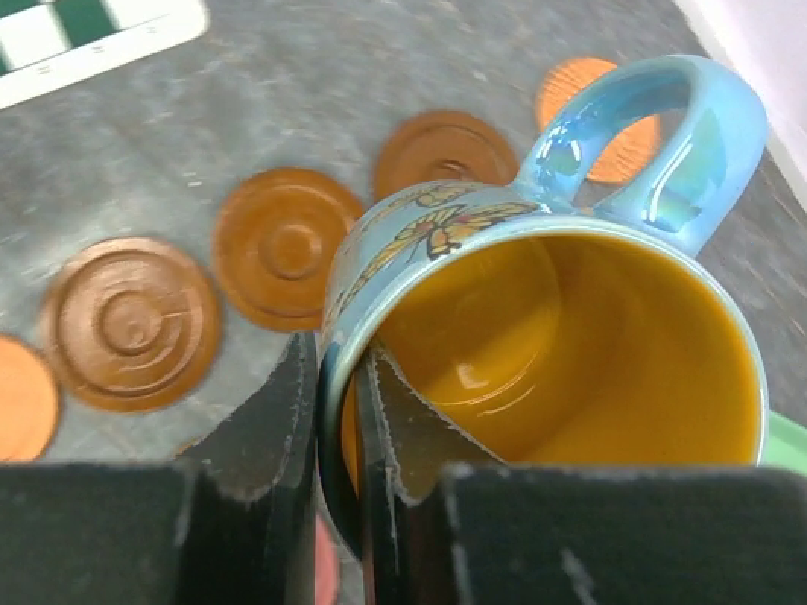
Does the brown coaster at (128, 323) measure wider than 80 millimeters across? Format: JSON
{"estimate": true}

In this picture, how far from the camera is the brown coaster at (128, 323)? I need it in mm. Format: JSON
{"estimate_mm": 409}

